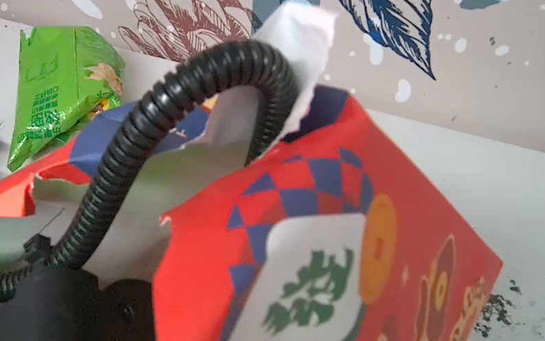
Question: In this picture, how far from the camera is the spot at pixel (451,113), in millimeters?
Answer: about 617 mm

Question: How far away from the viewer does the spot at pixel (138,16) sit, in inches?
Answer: about 26.6 in

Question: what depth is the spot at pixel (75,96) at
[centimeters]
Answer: about 49.5 cm

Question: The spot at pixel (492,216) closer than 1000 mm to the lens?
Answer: yes

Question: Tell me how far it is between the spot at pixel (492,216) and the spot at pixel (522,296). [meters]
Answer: about 0.084 m

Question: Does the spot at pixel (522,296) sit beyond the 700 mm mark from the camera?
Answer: no

